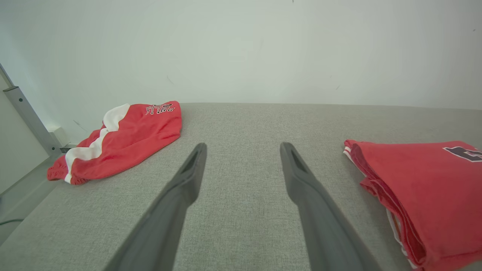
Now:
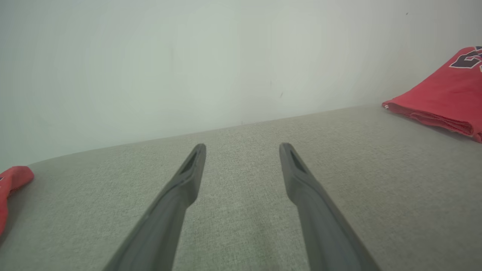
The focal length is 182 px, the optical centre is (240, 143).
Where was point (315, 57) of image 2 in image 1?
[375, 60]
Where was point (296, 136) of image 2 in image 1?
[342, 114]
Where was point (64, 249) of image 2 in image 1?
[213, 138]
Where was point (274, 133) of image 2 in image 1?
[326, 110]
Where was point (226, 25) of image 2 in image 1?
[305, 27]
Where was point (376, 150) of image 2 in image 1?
[396, 130]
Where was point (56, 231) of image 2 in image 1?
[206, 132]
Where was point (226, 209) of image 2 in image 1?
[292, 137]
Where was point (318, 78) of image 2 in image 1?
[374, 78]
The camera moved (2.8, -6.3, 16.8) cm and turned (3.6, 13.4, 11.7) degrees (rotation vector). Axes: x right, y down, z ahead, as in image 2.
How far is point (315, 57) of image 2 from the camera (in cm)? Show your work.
Same point in image 1: (375, 60)
Lens distortion: too large to triangulate
Estimated depth ≈ 47.7 cm
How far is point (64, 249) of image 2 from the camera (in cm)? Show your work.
Same point in image 1: (213, 138)
Lens distortion: too large to triangulate
Estimated depth ≈ 14.7 cm
